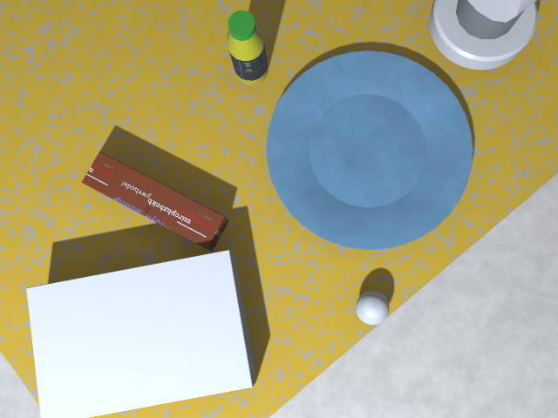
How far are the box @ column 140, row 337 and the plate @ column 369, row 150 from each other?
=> Approx. 35.9 centimetres.
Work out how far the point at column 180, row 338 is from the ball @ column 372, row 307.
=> Approx. 22.2 centimetres.
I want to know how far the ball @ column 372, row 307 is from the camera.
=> Approx. 68.6 centimetres.
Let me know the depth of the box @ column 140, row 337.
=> Approx. 67.5 centimetres.
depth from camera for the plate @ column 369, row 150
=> Approx. 75.4 centimetres.
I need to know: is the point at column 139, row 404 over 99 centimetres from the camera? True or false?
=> False.
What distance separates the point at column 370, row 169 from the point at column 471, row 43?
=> Approx. 20.0 centimetres.
